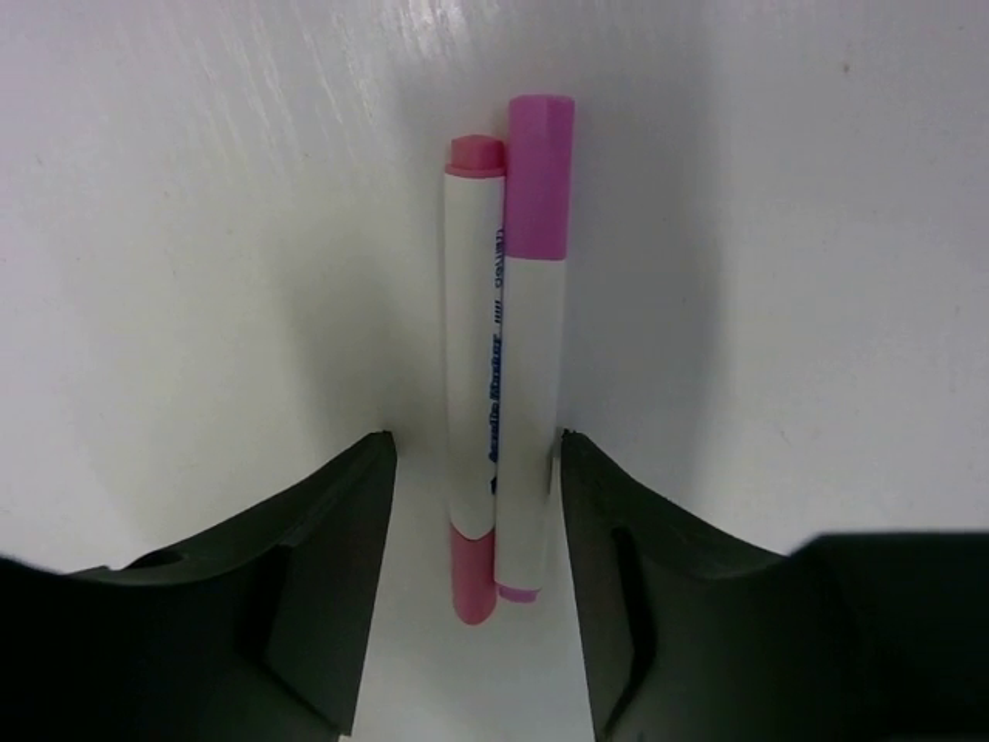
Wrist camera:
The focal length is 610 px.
1. does the pink cap at 541,119 fall within 20 cm of gripper tips
(A) No (B) Yes
B
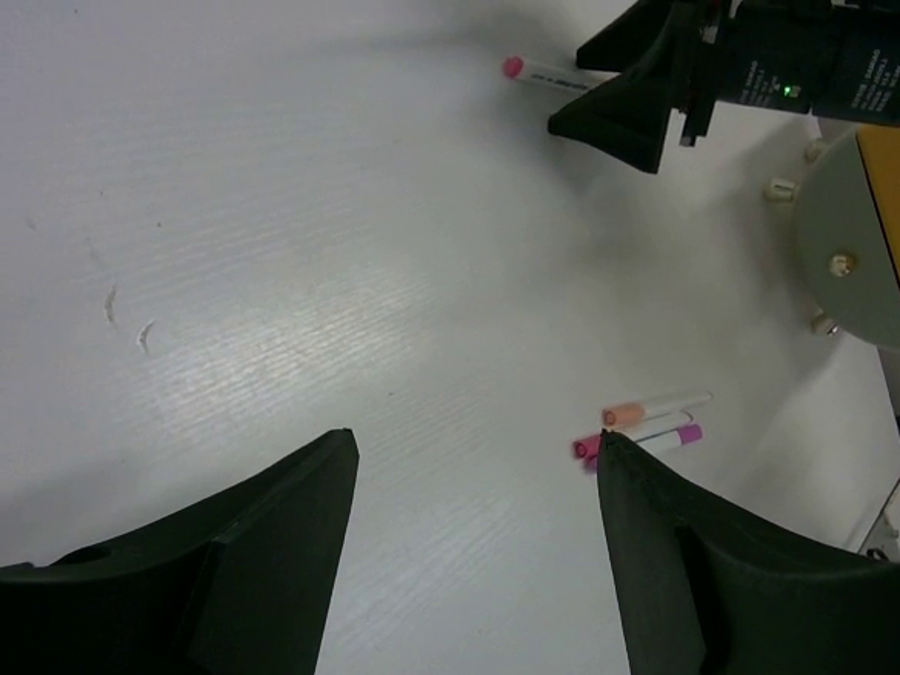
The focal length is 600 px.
2. does the marker at 631,414 fall within 70 cm of gripper tips
(A) No (B) Yes
B
